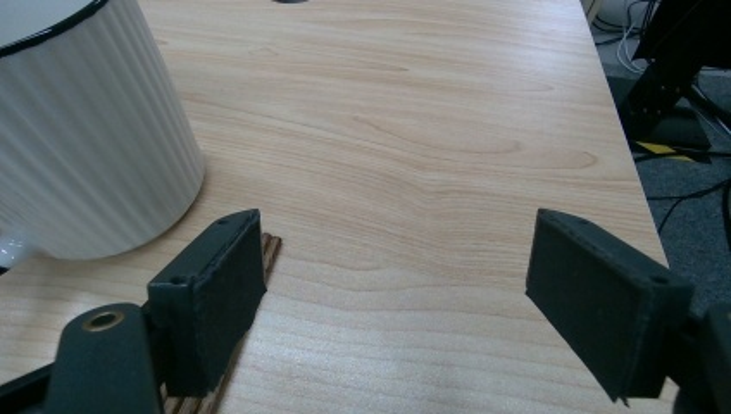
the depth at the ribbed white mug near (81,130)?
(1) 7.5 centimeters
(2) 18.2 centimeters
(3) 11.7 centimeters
3
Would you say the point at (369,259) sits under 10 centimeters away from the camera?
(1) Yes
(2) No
2
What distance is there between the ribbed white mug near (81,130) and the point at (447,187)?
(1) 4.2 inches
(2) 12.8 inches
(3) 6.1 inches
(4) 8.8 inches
3
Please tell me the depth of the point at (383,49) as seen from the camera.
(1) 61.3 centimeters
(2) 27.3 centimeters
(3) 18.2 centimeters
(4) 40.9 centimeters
2
